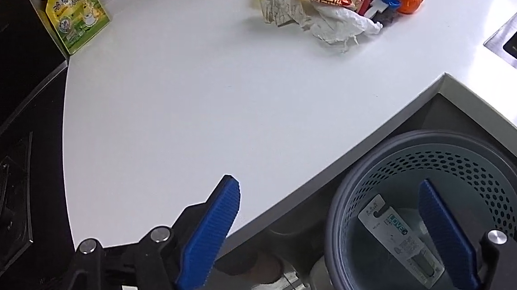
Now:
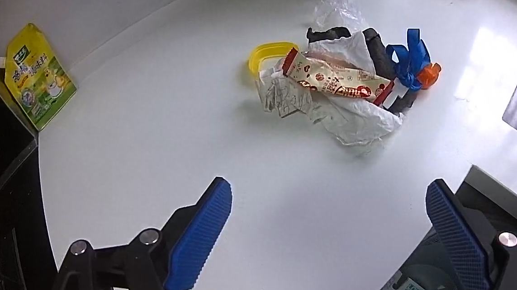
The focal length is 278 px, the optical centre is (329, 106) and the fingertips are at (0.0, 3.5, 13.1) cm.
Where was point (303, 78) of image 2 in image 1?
out of view
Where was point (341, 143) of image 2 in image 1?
[323, 43]
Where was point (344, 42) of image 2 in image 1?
out of view
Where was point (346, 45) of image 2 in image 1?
out of view
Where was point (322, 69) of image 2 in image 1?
out of view
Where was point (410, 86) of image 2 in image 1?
[389, 3]
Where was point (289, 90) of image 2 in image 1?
[284, 0]
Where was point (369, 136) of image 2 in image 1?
[346, 34]
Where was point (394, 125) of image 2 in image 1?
[367, 26]
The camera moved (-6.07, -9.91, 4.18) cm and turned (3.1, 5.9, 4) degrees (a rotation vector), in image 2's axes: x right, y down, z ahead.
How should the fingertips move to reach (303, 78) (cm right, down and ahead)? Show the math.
Same point in image 1: out of view, so can't triangulate
Depth ≈ 29.5 cm
Right of the camera = (x - centre x) · depth / focal length = (303 - 329) · 29.5 / 278 = -2.8 cm
Down from the camera = (y - centre y) · depth / focal length = (78 - 106) · 29.5 / 278 = -3.0 cm
Offset = (right, down, depth) - fingertips = (-2.8, -3.0, 29.5) - (0.0, 3.5, 13.1) = (-2.8, -6.5, 16.4) cm
Between the fingers? no
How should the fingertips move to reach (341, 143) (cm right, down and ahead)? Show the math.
Same point in image 1: (323, 43)
Lens distortion: small
With the camera's turn undone = (323, 43) rotated by (-3.1, -5.9, -4) degrees = (291, 60)
Parallax in y = 60 - 143 = -83 px
Pixels from centre = 60 - 106 = -46 px
Depth = (focal length · move down - pixels from centre · move ahead) / parallax = (278 · (-9.91) - (-46) · 4.18) / (-83) = (-2754.98 - (-192.28)) / (-83) = -2562.7 / (-83) = 30.9 cm
Right of the camera = (x - centre x) · depth / focal length = (341 - 329) · 30.9 / 278 = 1.3 cm
Down from the camera = (y - centre y) · depth / focal length = (143 - 106) · 30.9 / 278 = 4.1 cm
Offset = (right, down, depth) - fingertips = (1.3, 4.1, 30.9) - (0.0, 3.5, 13.1) = (1.3, 0.6, 17.8) cm
Between the fingers? no
